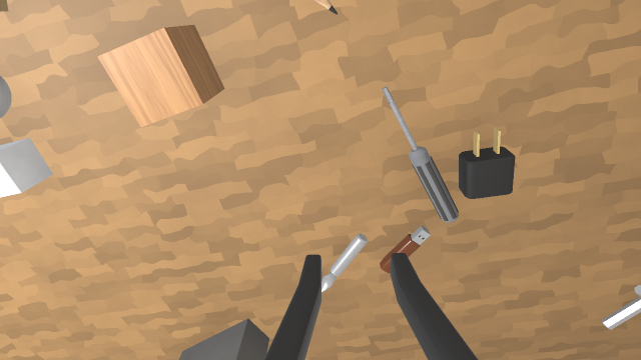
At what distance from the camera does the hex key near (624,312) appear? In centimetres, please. 28.5
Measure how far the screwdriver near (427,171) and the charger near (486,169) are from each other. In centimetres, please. 3.6
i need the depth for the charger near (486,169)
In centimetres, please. 21.5
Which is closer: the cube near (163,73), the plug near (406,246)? cube
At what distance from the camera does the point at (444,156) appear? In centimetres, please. 23.4
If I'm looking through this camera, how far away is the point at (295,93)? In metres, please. 0.219
